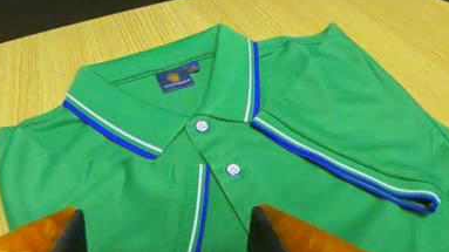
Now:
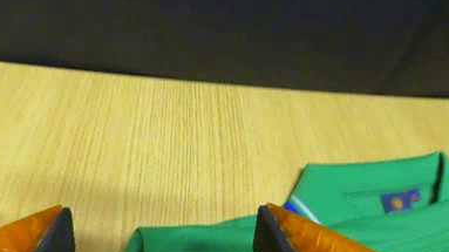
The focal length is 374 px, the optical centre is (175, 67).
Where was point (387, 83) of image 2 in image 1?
out of view
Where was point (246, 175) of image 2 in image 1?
[39, 91]
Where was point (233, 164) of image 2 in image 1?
[30, 87]
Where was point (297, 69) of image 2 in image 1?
[74, 5]
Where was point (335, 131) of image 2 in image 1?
[118, 40]
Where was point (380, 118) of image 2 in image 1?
[164, 19]
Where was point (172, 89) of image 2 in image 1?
out of view
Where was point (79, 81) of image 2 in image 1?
out of view
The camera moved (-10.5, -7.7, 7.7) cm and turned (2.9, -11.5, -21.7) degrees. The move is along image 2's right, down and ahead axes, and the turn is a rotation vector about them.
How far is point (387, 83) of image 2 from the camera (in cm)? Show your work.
Same point in image 1: out of view, so can't triangulate
Estimated depth ~ 32.5 cm
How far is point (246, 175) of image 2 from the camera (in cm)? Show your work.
Same point in image 1: (39, 91)
Lens distortion: too large to triangulate
Estimated depth ~ 24.1 cm
